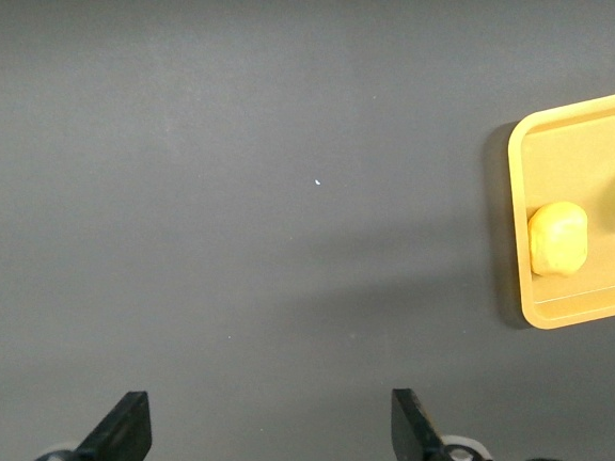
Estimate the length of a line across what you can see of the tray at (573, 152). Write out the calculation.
True span ≈ 26.3 cm
Edges: (572, 105), (572, 323)
Apparent span = 323 - 105 = 218 px
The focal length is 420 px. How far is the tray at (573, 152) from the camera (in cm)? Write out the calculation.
Depth = focal length × true span / apparent span = 420 × 26.3 / 218 = 50.7 cm
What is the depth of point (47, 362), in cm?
52.9
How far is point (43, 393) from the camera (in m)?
0.540
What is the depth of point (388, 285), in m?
0.520
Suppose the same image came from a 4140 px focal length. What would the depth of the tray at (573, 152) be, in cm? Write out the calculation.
Depth = focal length × true span / apparent span = 4140 × 26.3 / 218 = 499.5 cm
